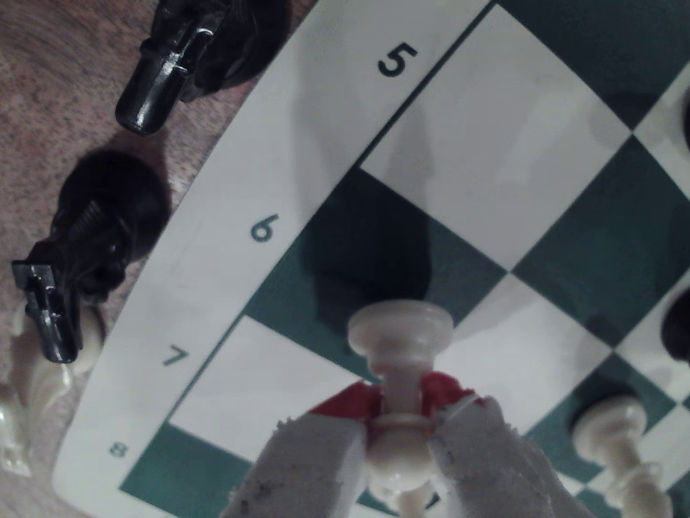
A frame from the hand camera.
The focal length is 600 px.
From the point at (555, 329) to the green square at pixel (290, 279) it is 5.7cm.
Seen from the camera, the green square at pixel (290, 279) lies at a depth of 11.0cm.
Between the point at (555, 329) and the point at (416, 130), the one more in the foreground is the point at (416, 130).
The depth at the point at (580, 383) is 12.8cm.
The point at (78, 380) appears at a camera distance of 12.3cm.
The point at (643, 214) lies at a distance from the point at (78, 380) of about 13.0cm.
Seen from the camera, the point at (518, 82) lies at a depth of 9.2cm.
Looking through the camera, the point at (643, 214) is about 10.6cm away.
